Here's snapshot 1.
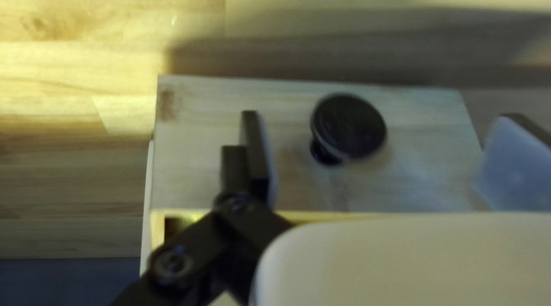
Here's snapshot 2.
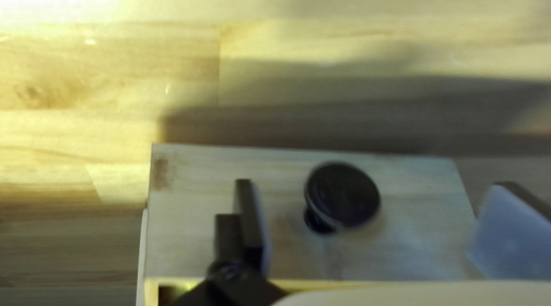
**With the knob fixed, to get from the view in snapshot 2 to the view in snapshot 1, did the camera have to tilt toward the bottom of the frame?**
Yes

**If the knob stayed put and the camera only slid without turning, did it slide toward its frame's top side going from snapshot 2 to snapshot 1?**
No

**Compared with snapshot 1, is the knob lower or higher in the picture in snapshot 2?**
Lower

